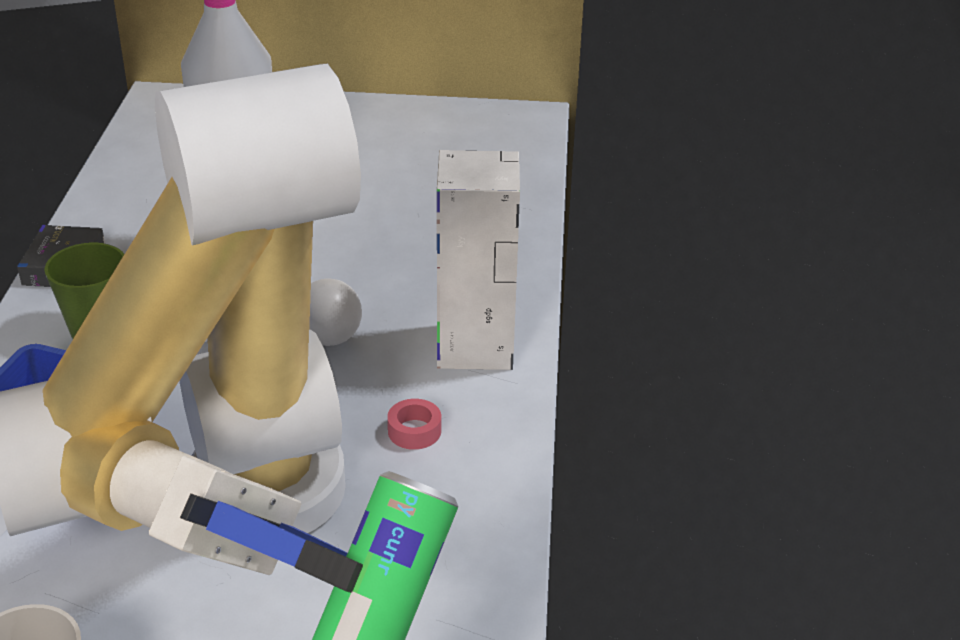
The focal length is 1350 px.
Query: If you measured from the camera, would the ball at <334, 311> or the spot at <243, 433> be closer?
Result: The spot at <243, 433>.
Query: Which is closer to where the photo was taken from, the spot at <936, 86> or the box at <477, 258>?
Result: The box at <477, 258>.
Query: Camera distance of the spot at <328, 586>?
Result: Roughly 1.1 m.
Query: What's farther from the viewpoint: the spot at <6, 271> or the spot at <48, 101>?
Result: The spot at <48, 101>.
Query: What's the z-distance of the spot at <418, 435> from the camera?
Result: Roughly 1.2 m.
